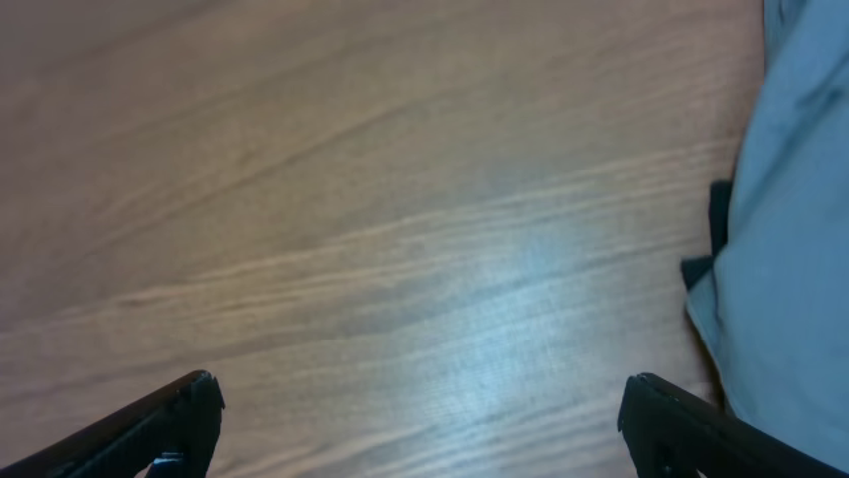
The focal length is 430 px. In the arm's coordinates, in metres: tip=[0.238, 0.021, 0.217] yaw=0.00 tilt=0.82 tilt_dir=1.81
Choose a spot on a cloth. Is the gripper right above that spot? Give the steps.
Cloth: at (767, 300)
Spot straight below the gripper: (500, 398)
Error right in the image ≈ 0.152 m
Error up in the image ≈ 0.050 m
Image right, in the arm's axes = (cos(yaw), sin(yaw)) = (cos(0.00), sin(0.00)) = (1.000, 0.000)
Image up, in the arm's axes = (-sin(yaw), cos(yaw)) = (0.000, 1.000)
Move = error right * image right + error up * image up = 0.152 * (1.000, 0.000) + 0.050 * (0.000, 1.000) = (0.152, 0.050) m
Target = tip + move = (0.238, 0.021) + (0.152, 0.050) = (0.390, 0.071) m
Length of the move = sqrt(0.152^2 + 0.050^2) = 0.160 m
Lined up (within 0.02 m)? 0.160 >= 0.02, so no
